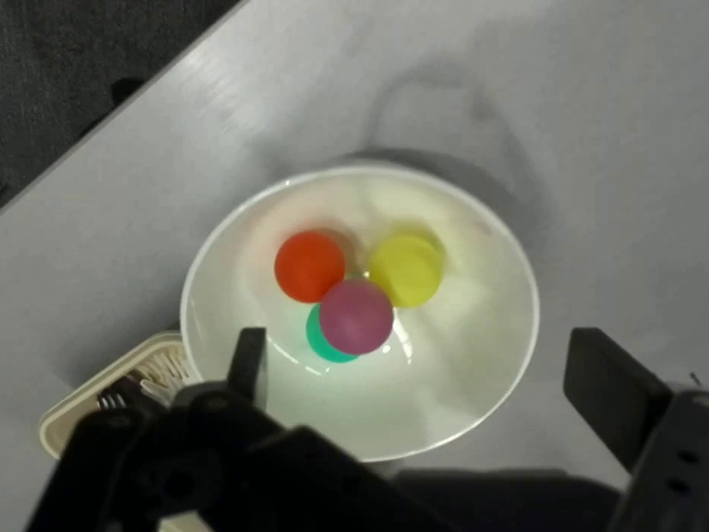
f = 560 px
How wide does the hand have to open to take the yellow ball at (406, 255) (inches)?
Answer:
roughly 1.6in
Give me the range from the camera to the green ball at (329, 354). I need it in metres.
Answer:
roughly 0.333m
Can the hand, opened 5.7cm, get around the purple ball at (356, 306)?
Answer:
yep
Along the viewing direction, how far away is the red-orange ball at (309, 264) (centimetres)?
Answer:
roughly 30.7cm
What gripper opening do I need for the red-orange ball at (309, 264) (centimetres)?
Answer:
roughly 3.9cm
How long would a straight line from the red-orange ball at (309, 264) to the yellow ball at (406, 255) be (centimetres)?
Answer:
roughly 5.4cm
